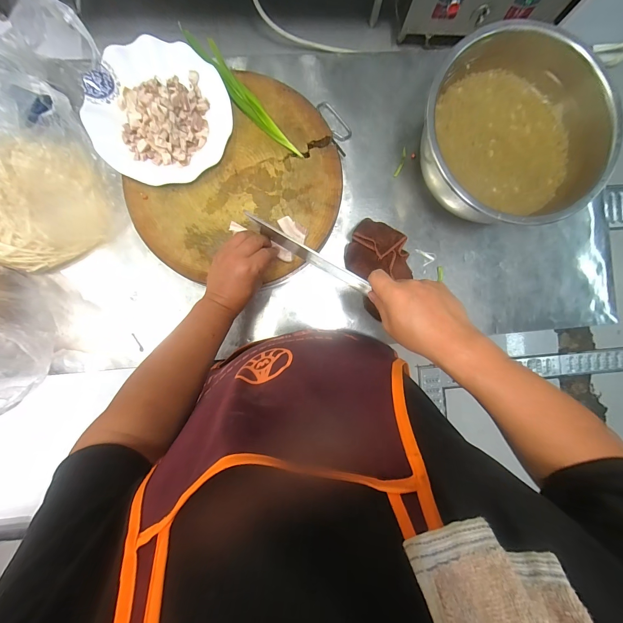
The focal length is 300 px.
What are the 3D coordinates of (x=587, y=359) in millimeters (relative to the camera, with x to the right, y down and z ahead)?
(1388, 242, 1516)

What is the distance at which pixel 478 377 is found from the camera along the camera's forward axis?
0.306m

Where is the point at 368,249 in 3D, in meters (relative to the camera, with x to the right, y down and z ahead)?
(0.109, -0.118, 0.573)

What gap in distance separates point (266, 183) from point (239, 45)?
1484 mm

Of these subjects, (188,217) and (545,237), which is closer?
(188,217)

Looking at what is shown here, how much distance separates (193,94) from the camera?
1.639 ft

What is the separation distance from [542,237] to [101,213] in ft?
2.889

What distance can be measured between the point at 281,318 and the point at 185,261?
23.9 centimetres

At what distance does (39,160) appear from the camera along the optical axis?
0.483 m

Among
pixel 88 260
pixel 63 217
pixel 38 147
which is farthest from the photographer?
pixel 88 260

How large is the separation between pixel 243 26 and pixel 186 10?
606 mm

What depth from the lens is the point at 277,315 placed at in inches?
26.17

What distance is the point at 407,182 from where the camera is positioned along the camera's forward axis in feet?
2.044

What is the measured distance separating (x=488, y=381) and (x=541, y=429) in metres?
0.067

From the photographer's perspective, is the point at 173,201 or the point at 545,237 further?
the point at 545,237

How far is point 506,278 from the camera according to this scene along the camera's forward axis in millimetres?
620

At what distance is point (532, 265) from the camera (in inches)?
24.82

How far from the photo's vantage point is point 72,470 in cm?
27.5

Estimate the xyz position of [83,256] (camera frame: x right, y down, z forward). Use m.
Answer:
(-0.441, -0.107, 0.583)

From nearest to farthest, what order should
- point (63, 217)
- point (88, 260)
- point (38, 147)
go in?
point (38, 147), point (63, 217), point (88, 260)

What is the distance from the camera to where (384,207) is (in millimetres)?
618

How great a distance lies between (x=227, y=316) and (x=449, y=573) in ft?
1.233
